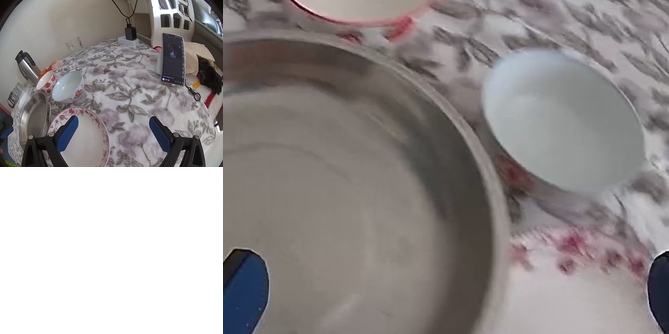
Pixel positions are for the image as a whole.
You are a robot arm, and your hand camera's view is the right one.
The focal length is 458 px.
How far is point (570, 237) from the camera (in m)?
0.26
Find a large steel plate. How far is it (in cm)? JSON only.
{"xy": [279, 230], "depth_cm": 22.0}
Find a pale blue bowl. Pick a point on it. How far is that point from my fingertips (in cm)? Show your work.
Where the fingertips would meet: pixel (453, 243), depth: about 13.1 cm
Pale blue bowl: pixel (562, 123), depth: about 31.8 cm
Forward = object depth - fingertip depth = 31.8 - 13.1 = 18.7 cm
Right of the fingertips: about 7.6 cm
Down from the fingertips: about -3.6 cm
Distance = sqrt(forward^2 + right^2 + down^2) = sqrt(18.7^2 + 7.6^2 + (-3.6)^2) = 20.5 cm
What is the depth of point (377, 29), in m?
0.28
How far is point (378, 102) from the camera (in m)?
0.26
